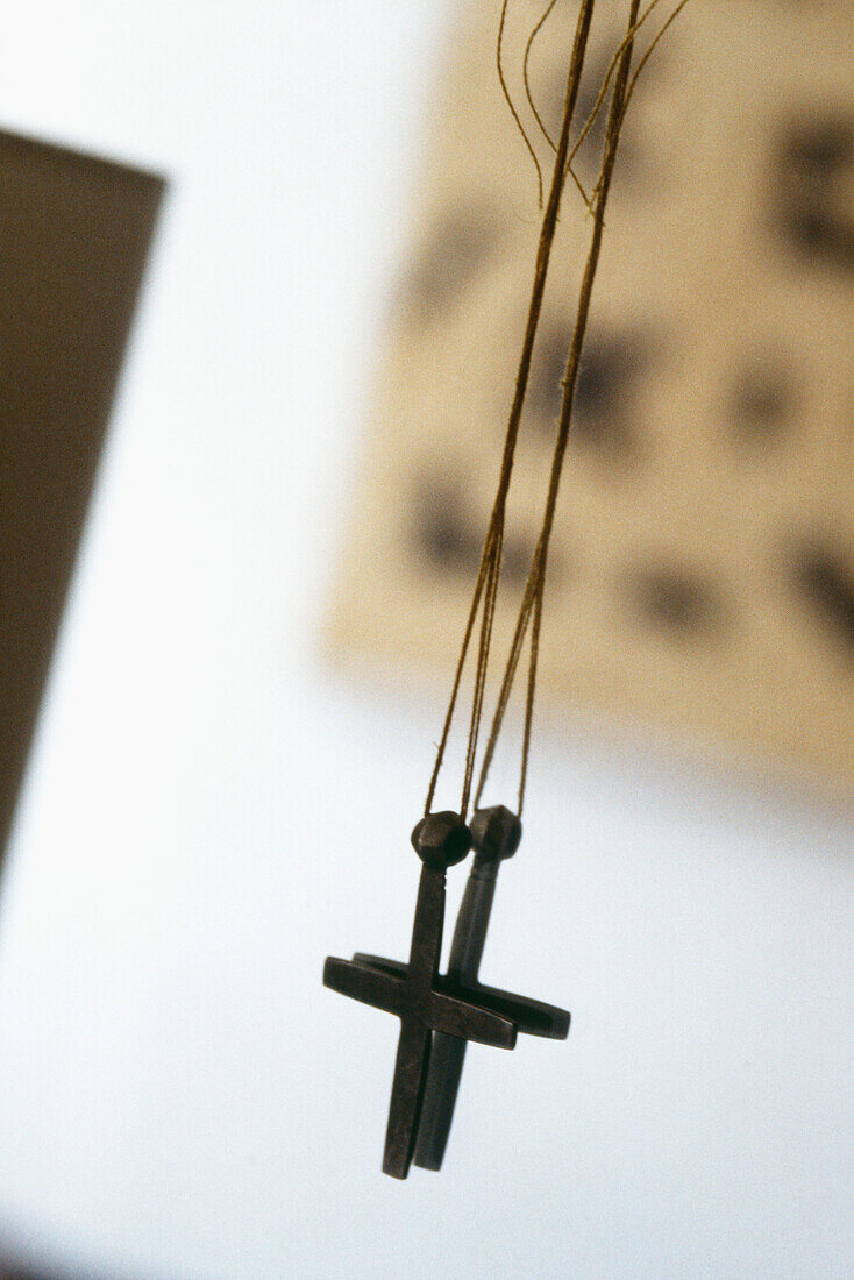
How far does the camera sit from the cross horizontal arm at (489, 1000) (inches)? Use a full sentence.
The cross horizontal arm at (489, 1000) has a depth from the camera of 8.2 in.
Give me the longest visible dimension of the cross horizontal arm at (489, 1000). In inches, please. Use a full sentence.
Along its longest axis, the cross horizontal arm at (489, 1000) measures 1.1 in.
